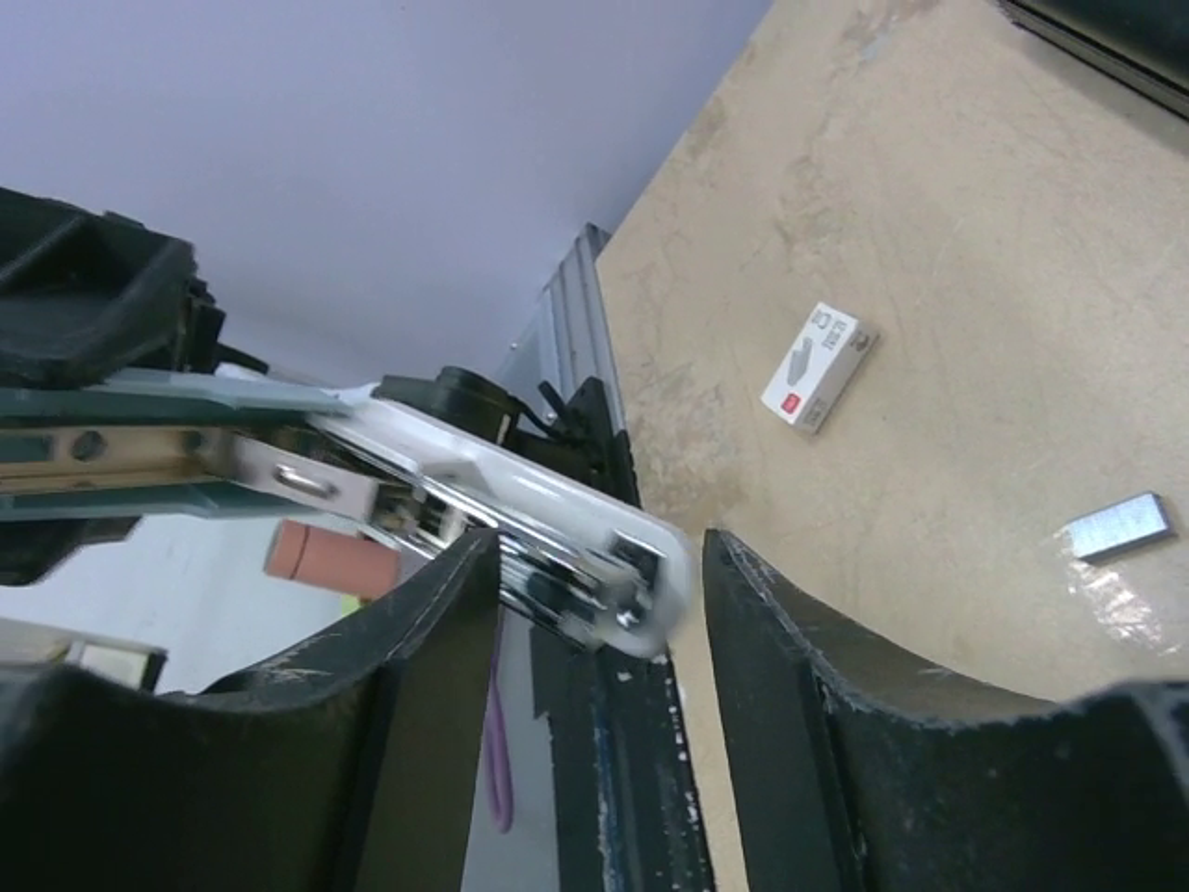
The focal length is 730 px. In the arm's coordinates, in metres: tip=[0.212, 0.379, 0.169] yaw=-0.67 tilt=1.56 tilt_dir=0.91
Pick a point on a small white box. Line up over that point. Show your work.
Small white box: at (831, 344)
Going straight down, the gripper lands at: (671, 569)
Offset right in the image ≈ -0.022 m (measured in the arm's xy plane; from this camera angle, the point appears right of the landing spot)
Offset up in the image ≈ 0.161 m
Image right, in the arm's axes = (cos(yaw), sin(yaw)) = (cos(-0.67), sin(-0.67)) = (0.784, -0.621)
Image up, in the arm's axes = (-sin(yaw), cos(yaw)) = (0.621, 0.784)
Move = offset right × image right + offset up × image up = -0.022 × (0.784, -0.621) + 0.161 × (0.621, 0.784) = (0.083, 0.140) m
New position = tip + move = (0.212, 0.379) + (0.083, 0.140) = (0.295, 0.519) m
Length of the move = √(0.083² + 0.140²) = 0.163 m
Lined up before the move (within 0.02 m)? 0.163 ≥ 0.02, so no
